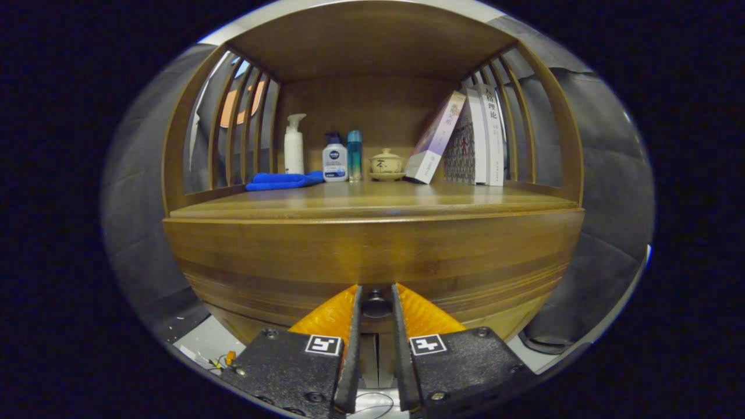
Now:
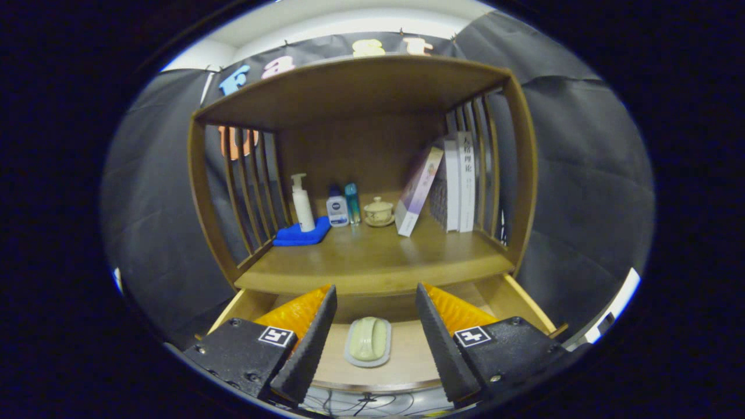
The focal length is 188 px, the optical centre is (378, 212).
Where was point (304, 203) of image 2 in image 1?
[296, 145]
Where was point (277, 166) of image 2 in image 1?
[274, 117]
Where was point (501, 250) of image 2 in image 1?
[552, 191]
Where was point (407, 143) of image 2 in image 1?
[421, 102]
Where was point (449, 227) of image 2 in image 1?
[477, 176]
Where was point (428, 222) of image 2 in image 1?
[446, 182]
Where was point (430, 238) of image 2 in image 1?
[458, 187]
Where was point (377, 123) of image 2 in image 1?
[391, 81]
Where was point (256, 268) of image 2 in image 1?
[210, 203]
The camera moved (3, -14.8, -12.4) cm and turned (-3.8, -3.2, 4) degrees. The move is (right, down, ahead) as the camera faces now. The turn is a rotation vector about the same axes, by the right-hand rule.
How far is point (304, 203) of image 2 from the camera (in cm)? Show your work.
In image 1: (296, 145)
Lens distortion: too large to triangulate
Depth ≈ 48.9 cm
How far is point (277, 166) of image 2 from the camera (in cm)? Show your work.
In image 1: (274, 117)
Lens distortion: too large to triangulate
Depth ≈ 50.0 cm
